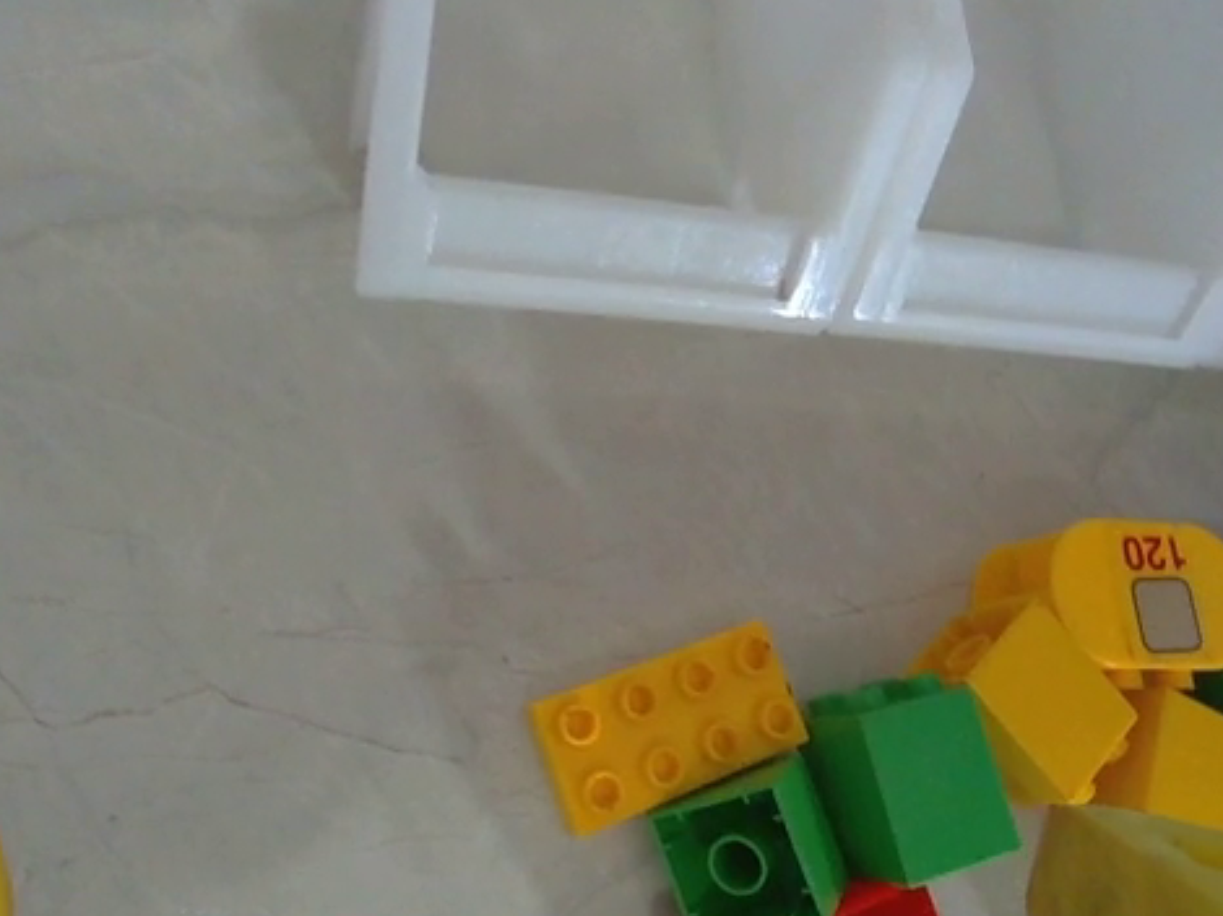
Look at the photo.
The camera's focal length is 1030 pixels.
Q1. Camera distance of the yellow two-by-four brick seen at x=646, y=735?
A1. 0.237m

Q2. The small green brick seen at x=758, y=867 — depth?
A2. 0.230m

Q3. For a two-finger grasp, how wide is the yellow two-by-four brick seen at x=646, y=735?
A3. 0.030m

